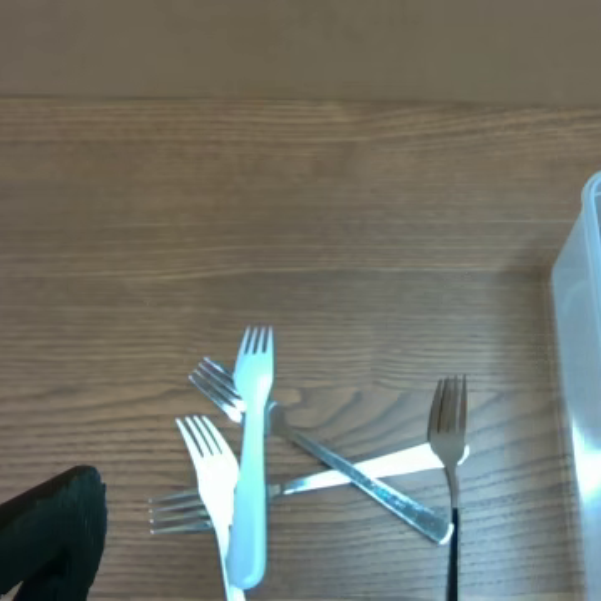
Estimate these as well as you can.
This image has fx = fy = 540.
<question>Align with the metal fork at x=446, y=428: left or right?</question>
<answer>Going by the photo, right.</answer>
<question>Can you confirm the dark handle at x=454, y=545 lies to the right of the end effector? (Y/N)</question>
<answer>Y</answer>
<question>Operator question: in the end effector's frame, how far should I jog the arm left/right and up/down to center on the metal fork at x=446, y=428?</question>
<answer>Move the gripper 1.9 inches right and 6.1 inches down.</answer>
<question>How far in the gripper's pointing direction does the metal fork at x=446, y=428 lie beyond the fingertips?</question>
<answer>About 8.2 inches.</answer>
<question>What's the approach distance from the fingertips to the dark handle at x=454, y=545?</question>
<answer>I'd say 6.1 inches.</answer>
